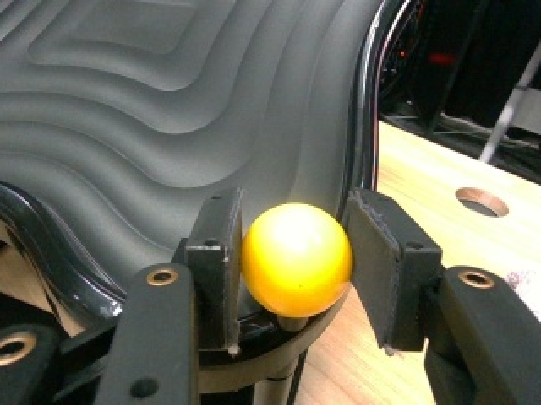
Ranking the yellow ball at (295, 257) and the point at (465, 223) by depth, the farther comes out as the point at (465, 223).
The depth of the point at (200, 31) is 19.9 cm.
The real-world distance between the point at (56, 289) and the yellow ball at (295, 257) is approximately 7.2 cm.
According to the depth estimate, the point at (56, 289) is 10.6 cm from the camera.
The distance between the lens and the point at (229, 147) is 16.7 cm.
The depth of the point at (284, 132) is 16.8 cm.
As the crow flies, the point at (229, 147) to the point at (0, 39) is 15.6 cm.
